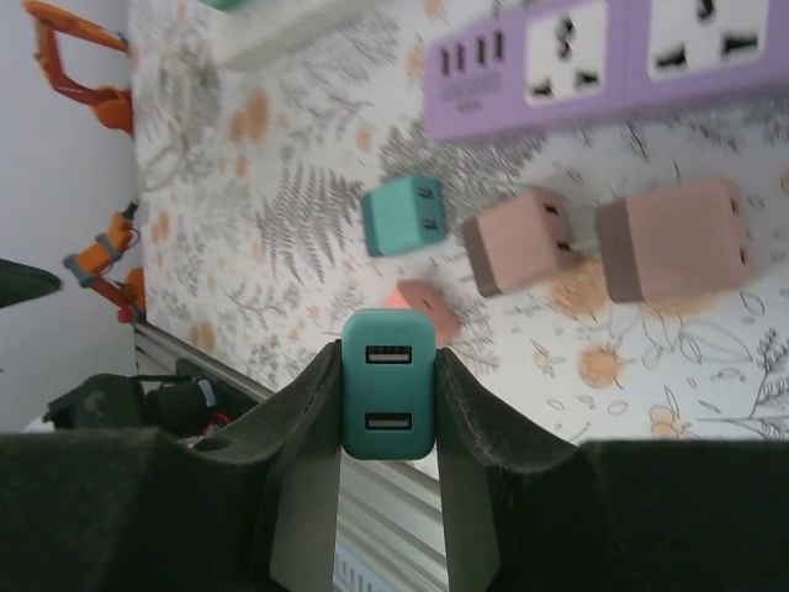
<question>If an object at the centre and the white power strip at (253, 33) were listed from left to right, would the white power strip be listed after or before the centre object?</question>
<answer>Before.</answer>
<question>If the items were numbered upward starting from the bottom of the picture, which of the white power strip or the teal plug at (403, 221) gets the smaller number?</question>
<answer>The teal plug.</answer>
<question>If this photo were rotated 90 degrees counterclockwise, would the teal plug end up above or below the white power strip?</question>
<answer>Above.</answer>
